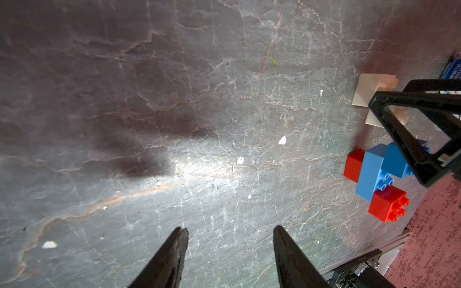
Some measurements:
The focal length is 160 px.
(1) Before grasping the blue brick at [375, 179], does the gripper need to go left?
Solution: no
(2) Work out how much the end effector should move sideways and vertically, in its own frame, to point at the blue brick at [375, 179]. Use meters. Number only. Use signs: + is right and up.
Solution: 0.178, -0.037
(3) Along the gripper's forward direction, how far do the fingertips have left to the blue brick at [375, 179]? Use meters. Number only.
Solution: 0.094
